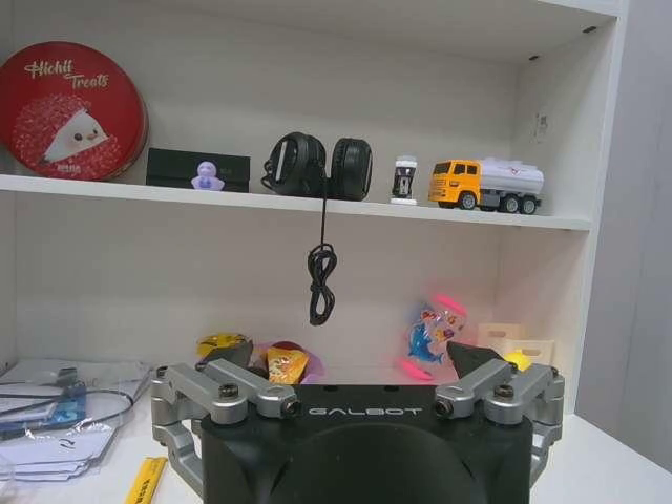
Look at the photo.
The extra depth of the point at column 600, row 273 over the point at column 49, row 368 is 31.8 cm.
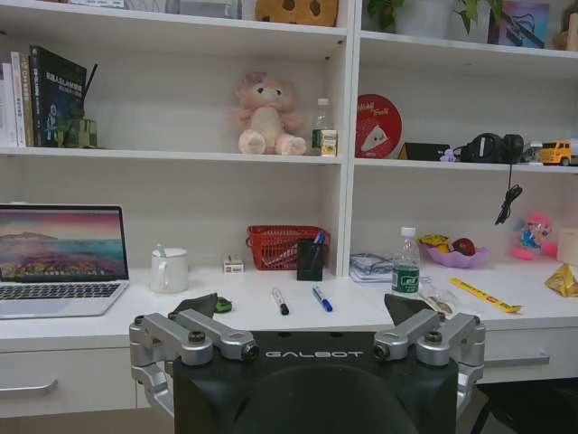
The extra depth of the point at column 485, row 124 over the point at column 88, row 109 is 20.1 cm.
